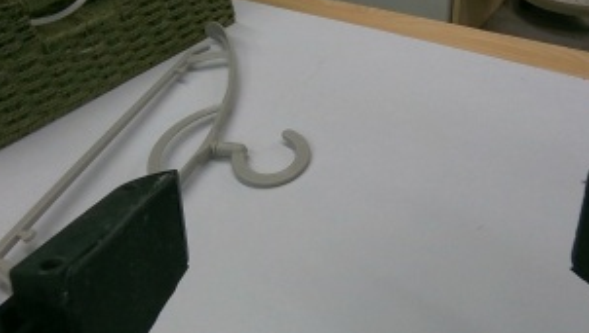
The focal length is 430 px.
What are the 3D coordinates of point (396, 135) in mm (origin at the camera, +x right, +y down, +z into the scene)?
(88, -27, 354)

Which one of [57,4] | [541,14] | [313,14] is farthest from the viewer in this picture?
[541,14]

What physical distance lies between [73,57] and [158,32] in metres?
0.10

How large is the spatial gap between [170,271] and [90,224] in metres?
0.02

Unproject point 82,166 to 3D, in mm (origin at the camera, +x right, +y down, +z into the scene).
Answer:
(-174, 0, 372)

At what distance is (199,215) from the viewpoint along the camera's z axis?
12.68 inches

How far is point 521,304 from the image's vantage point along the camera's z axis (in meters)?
0.23

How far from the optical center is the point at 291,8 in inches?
24.26

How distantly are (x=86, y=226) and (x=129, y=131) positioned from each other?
36.9 cm

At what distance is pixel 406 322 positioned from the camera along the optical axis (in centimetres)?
23.3

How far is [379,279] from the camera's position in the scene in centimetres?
25.6

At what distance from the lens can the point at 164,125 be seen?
0.42m

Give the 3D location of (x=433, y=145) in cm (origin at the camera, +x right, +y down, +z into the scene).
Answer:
(11.5, -1.8, 33.7)

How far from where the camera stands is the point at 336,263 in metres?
0.27

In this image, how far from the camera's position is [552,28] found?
157.1cm

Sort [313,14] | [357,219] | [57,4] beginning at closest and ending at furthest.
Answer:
1. [357,219]
2. [57,4]
3. [313,14]

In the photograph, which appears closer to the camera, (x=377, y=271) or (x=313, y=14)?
(x=377, y=271)

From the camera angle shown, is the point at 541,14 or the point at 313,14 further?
the point at 541,14

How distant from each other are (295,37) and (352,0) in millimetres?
1269

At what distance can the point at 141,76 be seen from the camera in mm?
495

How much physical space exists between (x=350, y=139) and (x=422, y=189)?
0.271ft

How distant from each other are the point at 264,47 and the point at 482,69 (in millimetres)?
250
